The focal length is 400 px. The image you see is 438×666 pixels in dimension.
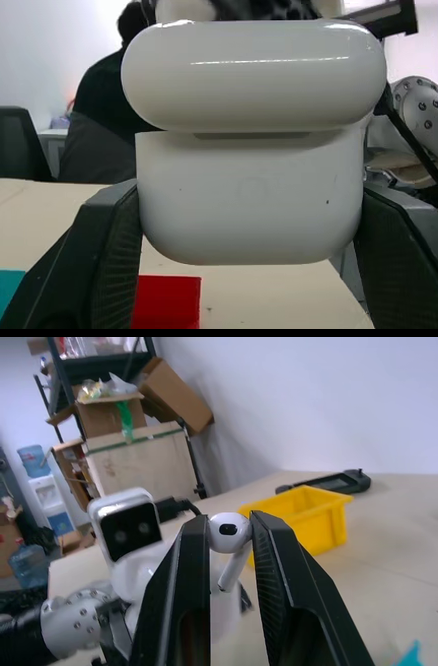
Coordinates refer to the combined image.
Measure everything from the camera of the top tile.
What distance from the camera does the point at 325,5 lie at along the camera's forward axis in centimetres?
20.4

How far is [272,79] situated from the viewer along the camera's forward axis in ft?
0.238

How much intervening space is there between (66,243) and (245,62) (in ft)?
0.148

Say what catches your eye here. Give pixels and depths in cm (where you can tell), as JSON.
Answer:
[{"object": "case", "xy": [251, 167], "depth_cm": 8.3}, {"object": "seated person", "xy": [102, 116]}]

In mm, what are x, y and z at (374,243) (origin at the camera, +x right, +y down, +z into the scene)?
(32, 17, 81)

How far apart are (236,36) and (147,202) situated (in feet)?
0.130

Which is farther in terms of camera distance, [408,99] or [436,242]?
[408,99]

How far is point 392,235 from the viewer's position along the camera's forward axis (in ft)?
0.242

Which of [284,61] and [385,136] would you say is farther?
[385,136]

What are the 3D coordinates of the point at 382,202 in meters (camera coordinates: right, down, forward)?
(0.033, 0.008, 0.080)

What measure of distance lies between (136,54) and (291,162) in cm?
3.8

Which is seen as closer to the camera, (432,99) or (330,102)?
(330,102)

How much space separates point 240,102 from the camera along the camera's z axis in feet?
0.243

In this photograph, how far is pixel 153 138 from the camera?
8.6cm

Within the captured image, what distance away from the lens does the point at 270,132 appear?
0.272ft

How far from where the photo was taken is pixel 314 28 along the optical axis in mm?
76

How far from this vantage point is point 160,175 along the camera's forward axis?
0.280 ft
